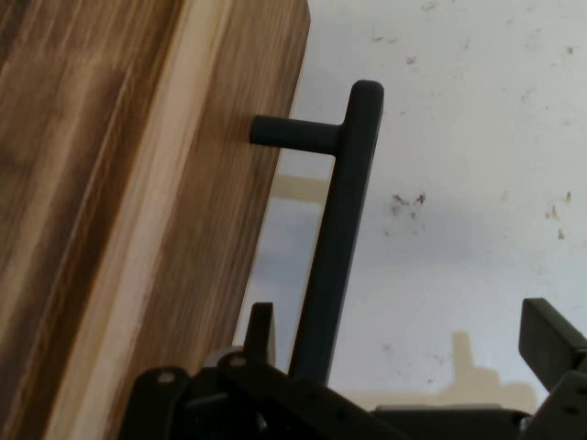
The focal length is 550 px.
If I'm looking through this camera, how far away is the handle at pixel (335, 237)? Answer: 22.0 cm or so.
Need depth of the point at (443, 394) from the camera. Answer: The depth is 26.5 cm.
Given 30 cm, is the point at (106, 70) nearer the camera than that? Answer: yes
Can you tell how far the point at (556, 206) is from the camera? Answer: The point at (556, 206) sits about 28.1 cm away.
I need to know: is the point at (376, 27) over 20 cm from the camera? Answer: yes
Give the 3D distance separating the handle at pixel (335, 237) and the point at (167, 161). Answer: Approximately 7.2 cm.
